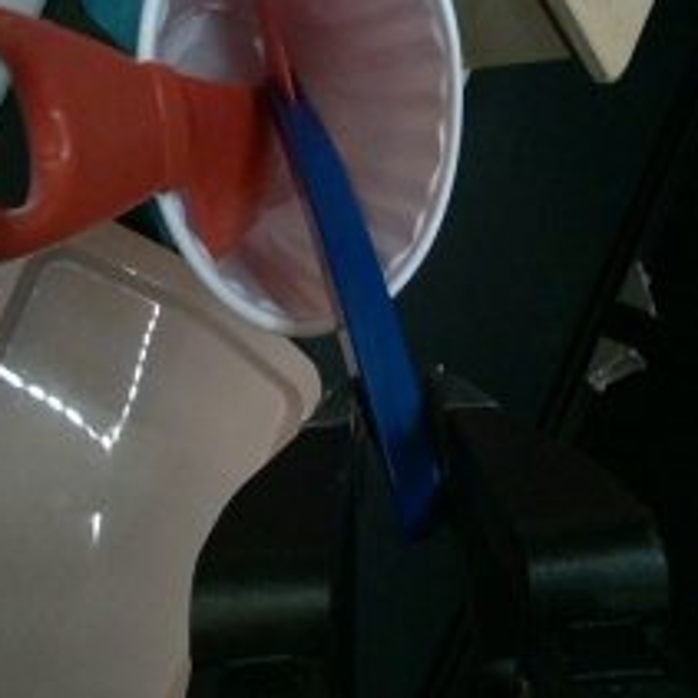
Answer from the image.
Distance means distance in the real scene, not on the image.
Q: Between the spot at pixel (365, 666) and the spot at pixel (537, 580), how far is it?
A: Around 0.279 m.
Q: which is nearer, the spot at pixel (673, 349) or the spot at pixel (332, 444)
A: The spot at pixel (332, 444) is nearer the lens.
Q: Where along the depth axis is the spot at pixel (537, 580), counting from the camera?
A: The spot at pixel (537, 580) sits about 0.073 m away.
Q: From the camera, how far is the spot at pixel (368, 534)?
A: The camera is 0.306 m from the spot at pixel (368, 534).
